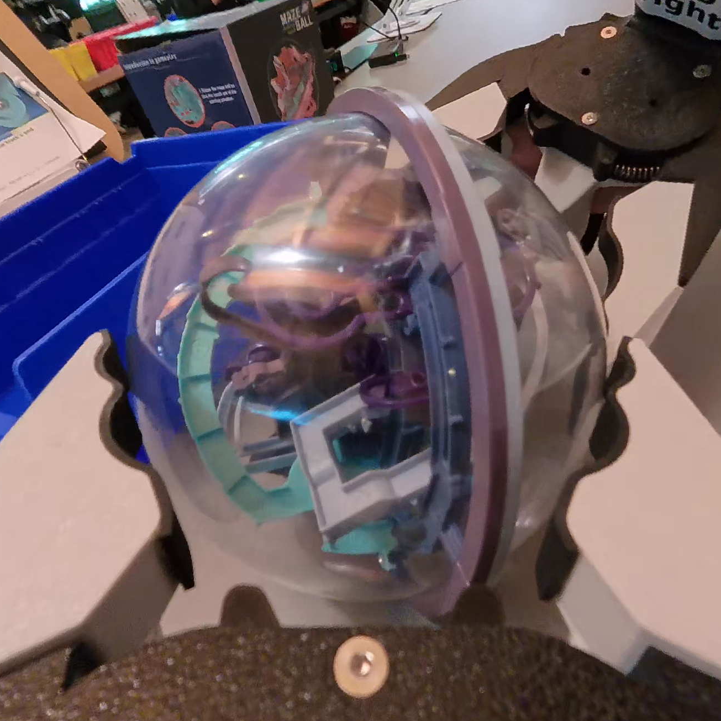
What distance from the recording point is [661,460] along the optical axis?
8.1 centimetres

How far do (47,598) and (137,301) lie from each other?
0.268 feet

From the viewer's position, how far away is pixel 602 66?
0.595 ft

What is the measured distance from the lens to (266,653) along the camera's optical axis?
5.1 centimetres

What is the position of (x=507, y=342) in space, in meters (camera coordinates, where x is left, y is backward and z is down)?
(-0.028, -0.083, -0.003)

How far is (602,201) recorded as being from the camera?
211 mm

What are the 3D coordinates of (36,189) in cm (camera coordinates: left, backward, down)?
(27.3, -37.9, -14.5)

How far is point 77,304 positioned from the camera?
1.315 ft

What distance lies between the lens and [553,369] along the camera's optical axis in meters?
0.103

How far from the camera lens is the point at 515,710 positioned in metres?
0.046

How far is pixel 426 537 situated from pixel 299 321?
57 millimetres

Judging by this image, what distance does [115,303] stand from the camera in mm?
223

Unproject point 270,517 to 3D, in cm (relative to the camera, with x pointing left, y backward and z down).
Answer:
(2.2, -11.0, 3.9)

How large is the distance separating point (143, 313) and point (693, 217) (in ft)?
0.618

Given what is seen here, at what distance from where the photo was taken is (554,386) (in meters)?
0.104

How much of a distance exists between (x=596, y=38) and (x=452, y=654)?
0.764 feet
